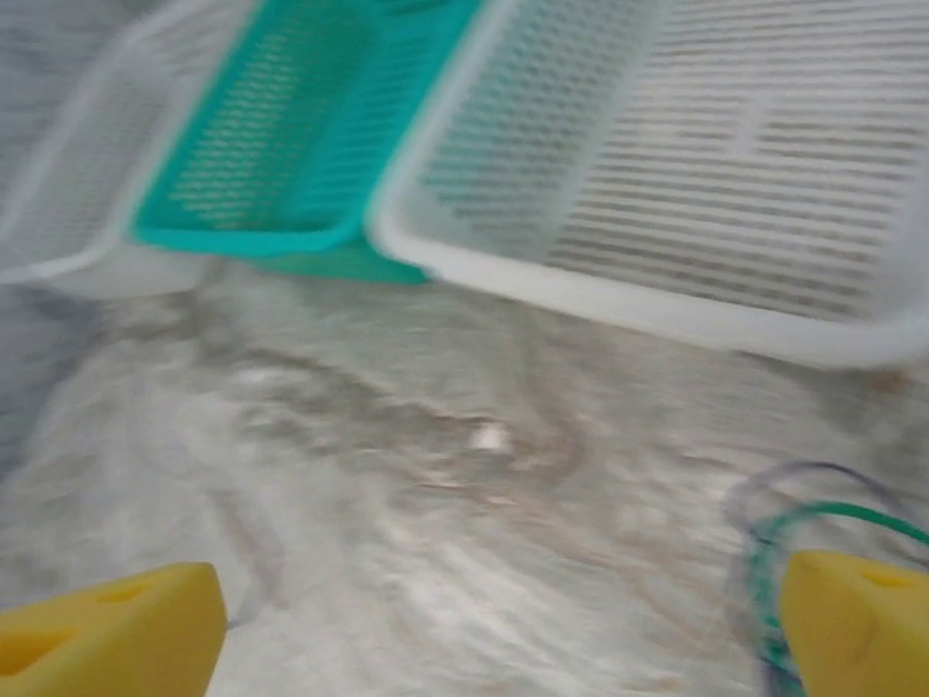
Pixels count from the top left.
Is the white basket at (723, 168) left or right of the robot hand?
right
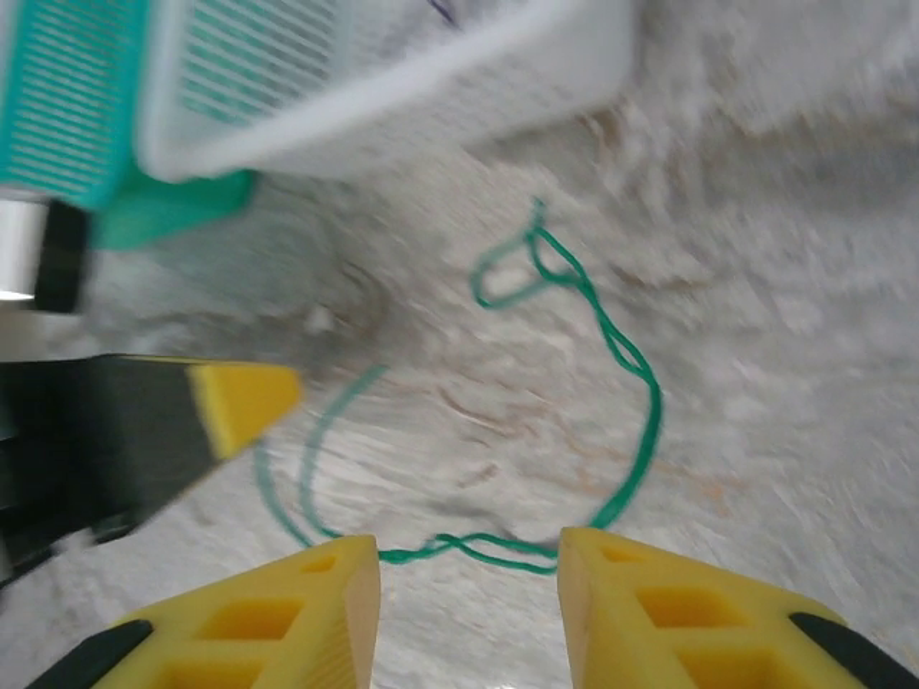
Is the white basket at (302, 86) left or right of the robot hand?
left
